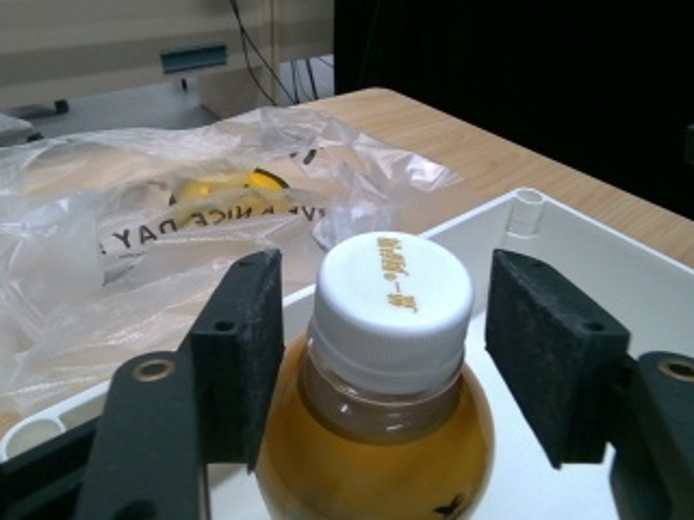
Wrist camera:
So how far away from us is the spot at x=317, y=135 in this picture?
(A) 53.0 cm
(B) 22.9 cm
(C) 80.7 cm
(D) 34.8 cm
D

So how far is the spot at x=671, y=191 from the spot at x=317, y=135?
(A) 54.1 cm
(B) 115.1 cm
B

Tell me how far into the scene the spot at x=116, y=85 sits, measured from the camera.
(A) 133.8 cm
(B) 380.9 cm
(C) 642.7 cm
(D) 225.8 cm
A

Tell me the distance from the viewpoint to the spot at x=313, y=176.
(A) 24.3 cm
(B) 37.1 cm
B

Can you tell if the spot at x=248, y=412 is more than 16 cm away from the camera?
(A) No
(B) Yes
A

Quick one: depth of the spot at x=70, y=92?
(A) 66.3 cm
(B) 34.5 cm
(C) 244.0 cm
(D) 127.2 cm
D

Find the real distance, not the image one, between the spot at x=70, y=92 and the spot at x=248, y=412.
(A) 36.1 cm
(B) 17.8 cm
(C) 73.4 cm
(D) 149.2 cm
D

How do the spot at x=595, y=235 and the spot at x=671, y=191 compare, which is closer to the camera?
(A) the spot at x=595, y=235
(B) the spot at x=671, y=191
A

